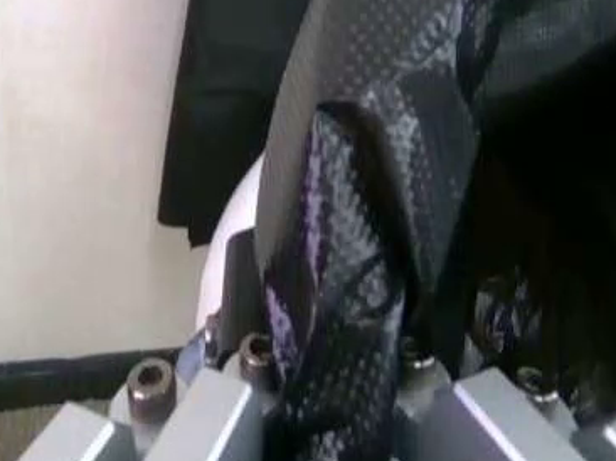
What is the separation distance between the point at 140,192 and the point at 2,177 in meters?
0.09

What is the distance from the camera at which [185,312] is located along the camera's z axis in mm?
487

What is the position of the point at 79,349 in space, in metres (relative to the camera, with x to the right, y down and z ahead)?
(-0.203, 0.080, 0.471)

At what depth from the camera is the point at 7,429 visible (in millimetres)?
468

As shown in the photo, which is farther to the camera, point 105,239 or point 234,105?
point 105,239

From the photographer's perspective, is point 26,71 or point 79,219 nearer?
point 26,71

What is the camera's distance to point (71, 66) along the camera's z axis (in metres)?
0.32

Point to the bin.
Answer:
(231, 234)

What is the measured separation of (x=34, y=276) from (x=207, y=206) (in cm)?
16.3

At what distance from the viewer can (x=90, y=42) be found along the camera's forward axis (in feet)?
1.02

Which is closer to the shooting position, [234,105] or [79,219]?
[234,105]

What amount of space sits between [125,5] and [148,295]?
0.686ft

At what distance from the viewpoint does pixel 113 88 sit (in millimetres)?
336

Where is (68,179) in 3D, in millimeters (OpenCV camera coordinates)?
(-167, -27, 366)

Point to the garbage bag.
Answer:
(352,318)

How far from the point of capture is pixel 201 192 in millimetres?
344

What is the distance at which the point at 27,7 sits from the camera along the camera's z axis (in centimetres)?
28.5

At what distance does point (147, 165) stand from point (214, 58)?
11.3 cm

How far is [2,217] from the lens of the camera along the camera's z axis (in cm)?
36.6
